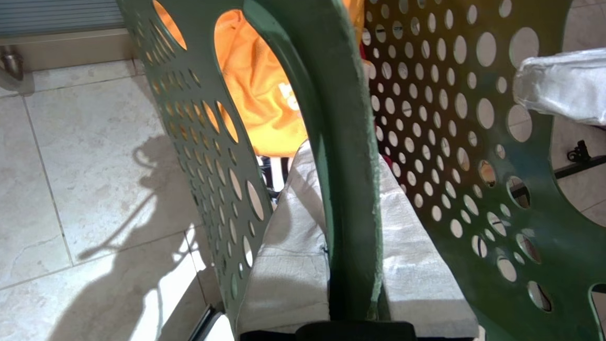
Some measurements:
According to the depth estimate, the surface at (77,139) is 670 mm from the camera.
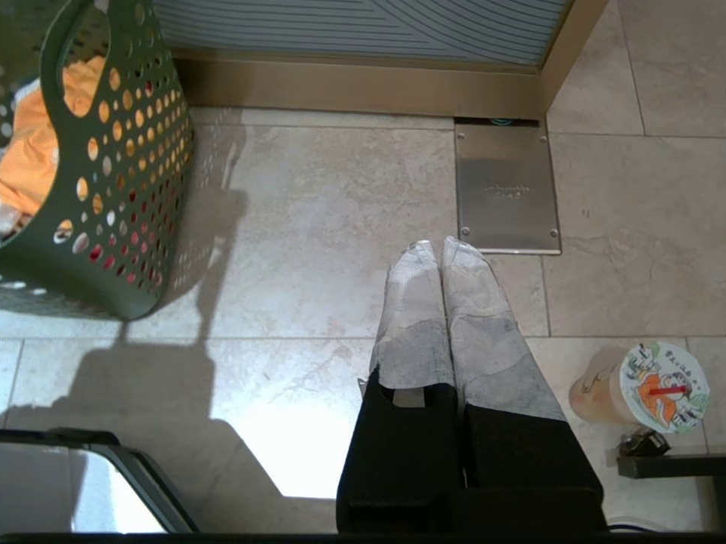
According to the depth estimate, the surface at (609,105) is 761 mm from the camera.
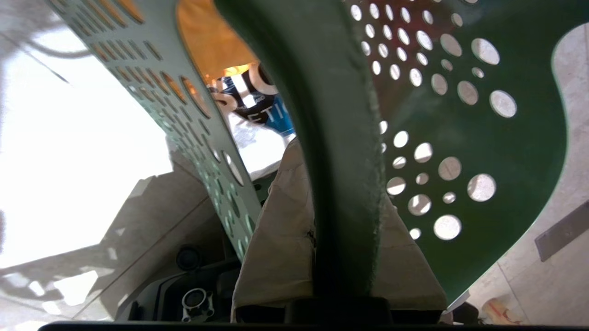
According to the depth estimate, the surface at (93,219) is 438 mm from the camera.
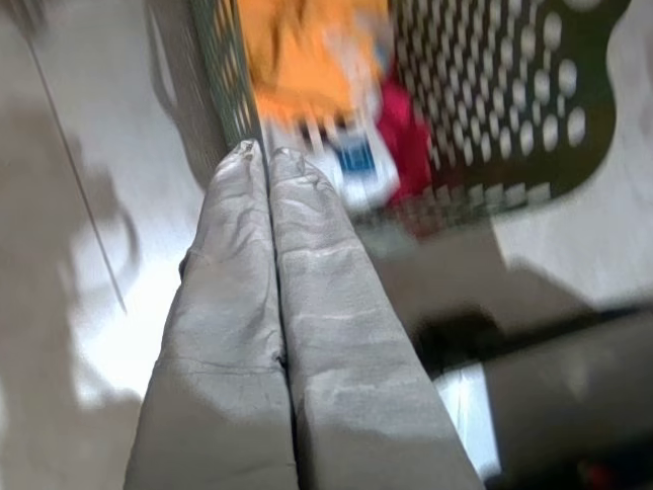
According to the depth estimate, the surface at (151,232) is 745 mm from the camera.
